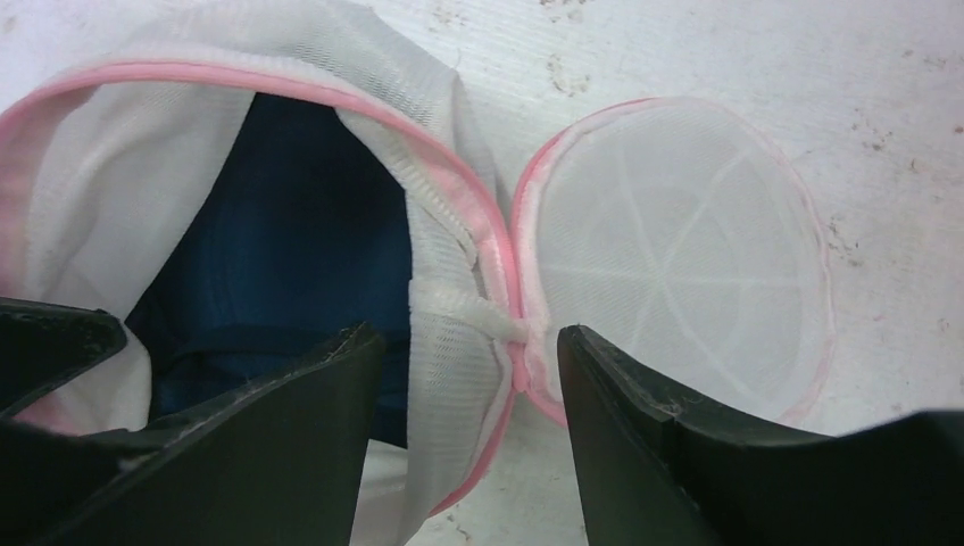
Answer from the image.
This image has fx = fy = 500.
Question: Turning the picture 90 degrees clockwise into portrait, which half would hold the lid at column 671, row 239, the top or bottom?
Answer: Bottom

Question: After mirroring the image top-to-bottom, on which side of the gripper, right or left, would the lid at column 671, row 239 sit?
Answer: Right

